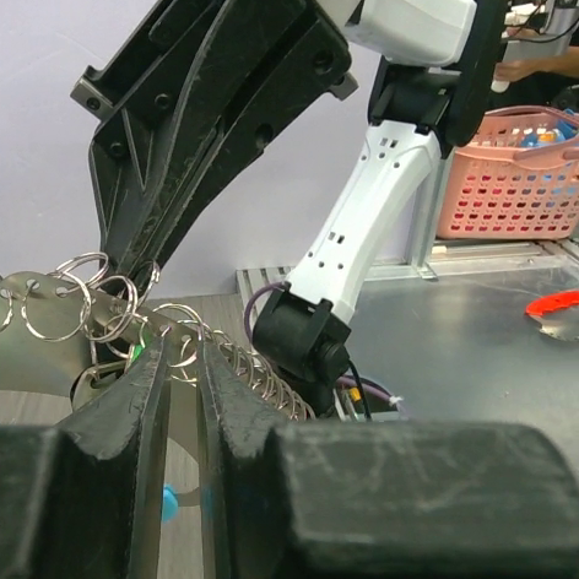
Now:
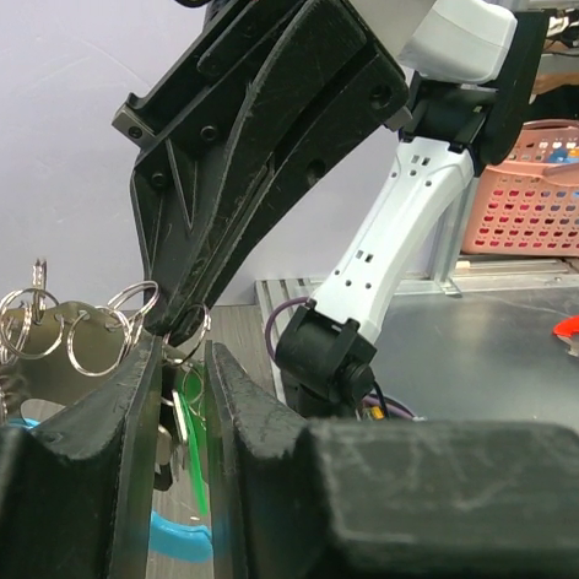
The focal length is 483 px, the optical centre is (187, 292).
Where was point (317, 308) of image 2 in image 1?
[291, 290]
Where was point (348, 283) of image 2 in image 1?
[321, 265]
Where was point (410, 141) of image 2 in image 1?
[378, 125]
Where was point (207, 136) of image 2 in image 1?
[161, 104]
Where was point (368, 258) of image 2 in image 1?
[340, 239]
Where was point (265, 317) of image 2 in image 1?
[245, 303]
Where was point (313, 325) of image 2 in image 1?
[288, 307]
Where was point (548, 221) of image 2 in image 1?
[520, 205]
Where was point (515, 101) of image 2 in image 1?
[477, 82]
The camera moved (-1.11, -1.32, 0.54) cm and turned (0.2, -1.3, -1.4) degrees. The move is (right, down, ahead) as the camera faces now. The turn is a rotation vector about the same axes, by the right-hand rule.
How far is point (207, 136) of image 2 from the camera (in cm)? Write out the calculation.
Match in image 1: (161, 104)
Lens distortion: small
Corrected for the turn = (161, 104) rotated by (-0.2, 1.3, 1.4) degrees = (177, 106)
Disparity in x = 177 - 207 = -30 px
Pixels from centre = 177 - 187 = -10 px
Depth = (focal length * move right - pixels from centre * move ahead) / disparity = (483 * (-1.11) - (-10) * 0.54) / (-30) = (-536.13 - (-5.4)) / (-30) = -530.73 / (-30) = 17.7 cm
